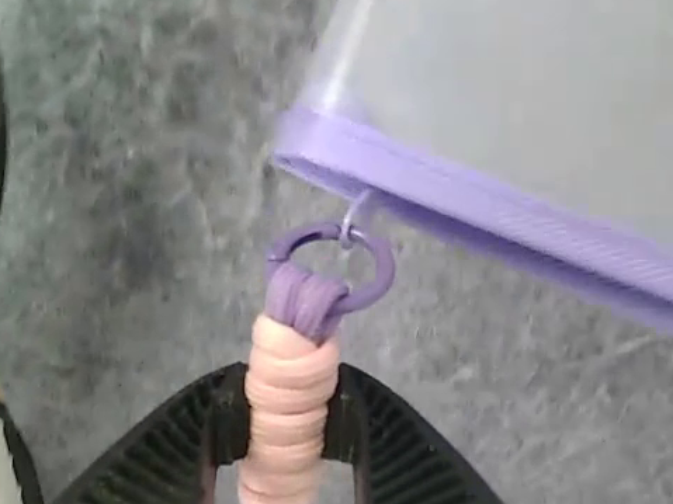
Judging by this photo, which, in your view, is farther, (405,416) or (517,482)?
(517,482)

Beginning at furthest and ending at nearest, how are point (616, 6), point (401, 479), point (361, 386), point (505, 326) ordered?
point (505, 326) > point (616, 6) > point (361, 386) > point (401, 479)

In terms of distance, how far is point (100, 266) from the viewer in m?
0.230

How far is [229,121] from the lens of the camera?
0.712 ft

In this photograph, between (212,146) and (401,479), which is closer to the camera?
(401,479)

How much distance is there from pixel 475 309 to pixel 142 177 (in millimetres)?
128

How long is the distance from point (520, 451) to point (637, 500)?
0.174ft

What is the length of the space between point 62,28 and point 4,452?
151mm

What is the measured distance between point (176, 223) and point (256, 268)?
3.2 cm

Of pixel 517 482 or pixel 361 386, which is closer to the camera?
pixel 361 386

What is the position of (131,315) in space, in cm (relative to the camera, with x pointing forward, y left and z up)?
(23.4, 7.6, -2.4)

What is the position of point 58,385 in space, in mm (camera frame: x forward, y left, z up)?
(242, 107, -51)

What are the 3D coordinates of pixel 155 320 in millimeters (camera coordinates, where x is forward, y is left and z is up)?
(235, 67, -26)

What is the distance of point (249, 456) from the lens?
0.355 feet

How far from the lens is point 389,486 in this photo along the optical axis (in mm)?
91

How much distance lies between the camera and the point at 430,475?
9.3 centimetres

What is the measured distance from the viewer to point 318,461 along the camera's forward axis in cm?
10.9

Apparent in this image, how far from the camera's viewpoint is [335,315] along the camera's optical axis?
0.105 meters

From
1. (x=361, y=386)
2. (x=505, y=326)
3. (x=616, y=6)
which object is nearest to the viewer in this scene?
(x=361, y=386)

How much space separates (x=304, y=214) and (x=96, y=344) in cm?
9.4

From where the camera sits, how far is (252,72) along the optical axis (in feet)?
0.700

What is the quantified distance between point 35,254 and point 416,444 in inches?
7.09

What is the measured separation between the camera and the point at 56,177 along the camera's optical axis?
222 millimetres
